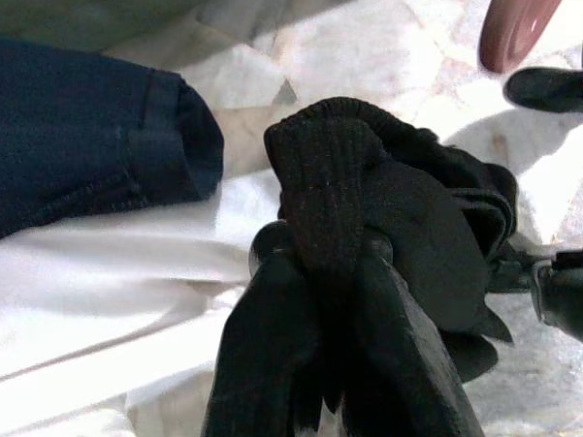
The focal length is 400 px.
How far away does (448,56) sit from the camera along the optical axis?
0.676 m

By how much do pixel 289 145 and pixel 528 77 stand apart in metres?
0.700

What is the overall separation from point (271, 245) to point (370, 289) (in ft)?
0.068

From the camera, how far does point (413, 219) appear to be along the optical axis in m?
0.109

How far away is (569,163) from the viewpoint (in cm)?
60.6

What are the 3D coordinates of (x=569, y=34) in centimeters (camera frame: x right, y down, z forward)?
(44.1, -29.2, 61.8)

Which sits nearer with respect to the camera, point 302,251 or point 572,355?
point 302,251

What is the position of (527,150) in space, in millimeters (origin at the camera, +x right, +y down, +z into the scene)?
(378, -109, 627)

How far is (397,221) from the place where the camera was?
10.4cm

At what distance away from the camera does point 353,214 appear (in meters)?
0.070

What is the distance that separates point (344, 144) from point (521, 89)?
2.244 ft

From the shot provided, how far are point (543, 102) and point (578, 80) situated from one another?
0.052 m

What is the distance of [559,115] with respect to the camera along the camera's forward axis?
24.20 inches

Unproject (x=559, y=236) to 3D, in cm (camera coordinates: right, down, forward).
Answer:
(41.6, 2.9, 60.8)

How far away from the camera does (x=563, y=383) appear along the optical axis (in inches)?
23.73

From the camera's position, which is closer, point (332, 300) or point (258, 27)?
point (332, 300)

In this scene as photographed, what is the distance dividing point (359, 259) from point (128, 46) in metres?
0.981

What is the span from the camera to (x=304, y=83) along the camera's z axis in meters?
0.765

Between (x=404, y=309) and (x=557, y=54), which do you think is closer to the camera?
(x=404, y=309)

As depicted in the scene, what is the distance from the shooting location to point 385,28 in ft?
2.336
